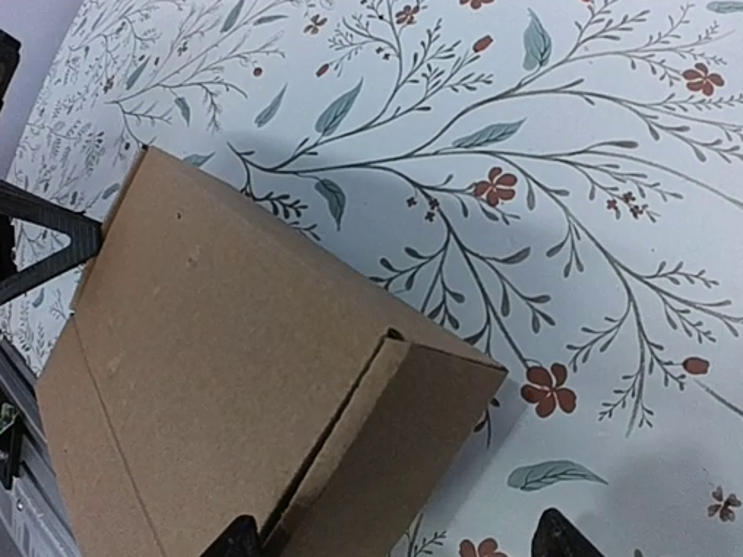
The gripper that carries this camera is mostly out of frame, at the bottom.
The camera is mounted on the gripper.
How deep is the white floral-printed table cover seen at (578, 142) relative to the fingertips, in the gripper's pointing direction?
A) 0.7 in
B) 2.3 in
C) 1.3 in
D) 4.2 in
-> D
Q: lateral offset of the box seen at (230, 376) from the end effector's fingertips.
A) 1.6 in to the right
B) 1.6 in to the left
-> B
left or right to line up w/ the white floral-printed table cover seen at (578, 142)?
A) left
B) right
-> B
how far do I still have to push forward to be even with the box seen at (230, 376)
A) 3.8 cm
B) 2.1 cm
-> A
